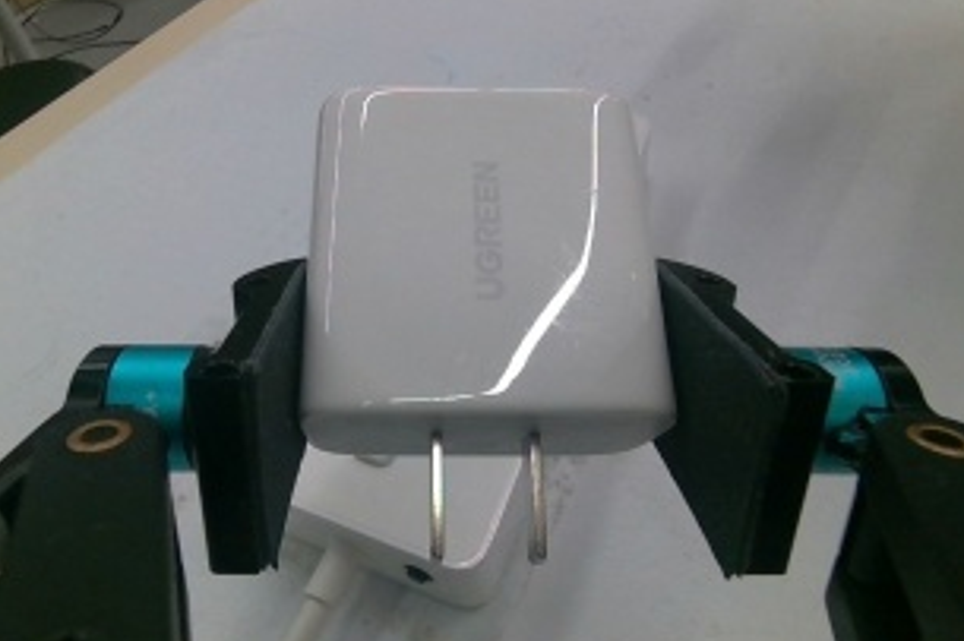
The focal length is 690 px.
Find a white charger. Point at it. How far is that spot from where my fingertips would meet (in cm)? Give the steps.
Where the fingertips would meet: at (472, 351), depth ≈ 11.4 cm
White charger: at (485, 339), depth ≈ 7.9 cm
Forward = object depth - fingertip depth = 7.9 - 11.4 = -3.5 cm
Right of the fingertips ≈ -0.1 cm
Down from the fingertips ≈ -0.4 cm
Total distance = √(forward² + right² + down²) = √((-3.5)² + (-0.1)² + (-0.4)²) = 3.5 cm
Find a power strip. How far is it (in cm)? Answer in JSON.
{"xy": [361, 497], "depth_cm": 20.0}
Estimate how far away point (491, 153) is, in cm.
9.1
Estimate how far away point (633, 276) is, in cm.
8.3
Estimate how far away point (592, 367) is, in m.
0.08
